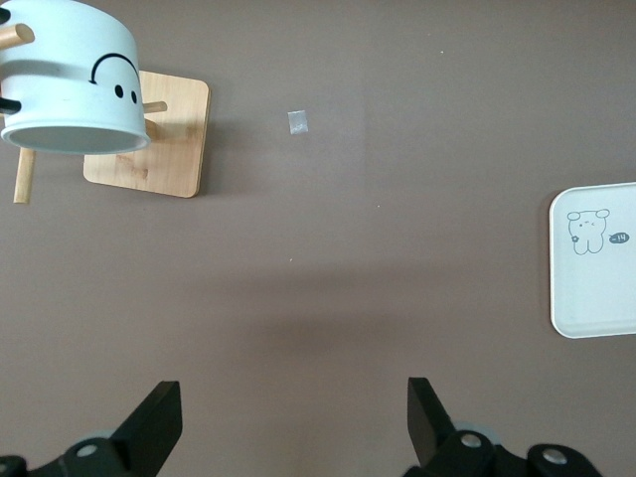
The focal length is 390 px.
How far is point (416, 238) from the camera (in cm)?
54.9
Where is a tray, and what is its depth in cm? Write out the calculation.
Pixel: (592, 219)
Edge pixels: (592, 187), (592, 336)
Apparent size = 336 - 187 = 149 px
Real size: about 21.6 cm
Depth = focal length * real size / apparent size = 390 * 21.6 / 149 = 56.5 cm
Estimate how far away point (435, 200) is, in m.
0.542
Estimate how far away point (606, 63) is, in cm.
51.7
